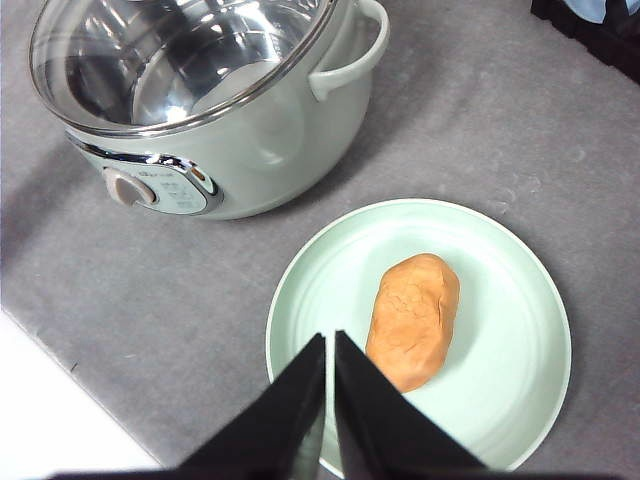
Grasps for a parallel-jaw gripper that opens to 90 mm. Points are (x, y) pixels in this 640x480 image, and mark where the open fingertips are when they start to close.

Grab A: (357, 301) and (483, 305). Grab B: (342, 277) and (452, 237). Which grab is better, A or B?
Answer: A

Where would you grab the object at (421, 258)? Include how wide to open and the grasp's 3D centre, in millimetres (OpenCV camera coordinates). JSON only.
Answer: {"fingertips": [[361, 310], [471, 333]], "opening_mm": 72, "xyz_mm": [57, 55, 301]}

